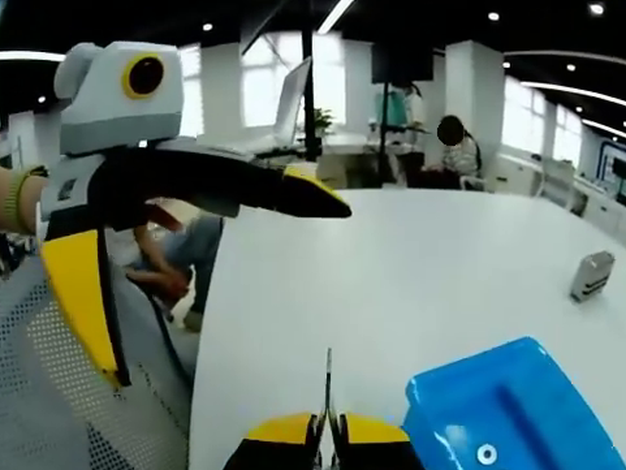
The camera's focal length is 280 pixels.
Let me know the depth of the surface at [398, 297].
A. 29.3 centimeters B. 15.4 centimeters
A
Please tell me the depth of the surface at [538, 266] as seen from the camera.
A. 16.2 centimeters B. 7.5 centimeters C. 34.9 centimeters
C
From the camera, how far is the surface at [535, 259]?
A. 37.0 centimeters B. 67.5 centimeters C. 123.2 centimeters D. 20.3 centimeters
A
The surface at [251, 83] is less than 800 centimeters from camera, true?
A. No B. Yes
B
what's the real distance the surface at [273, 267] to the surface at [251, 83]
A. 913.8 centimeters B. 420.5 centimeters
B
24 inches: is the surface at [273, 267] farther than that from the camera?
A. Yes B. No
B
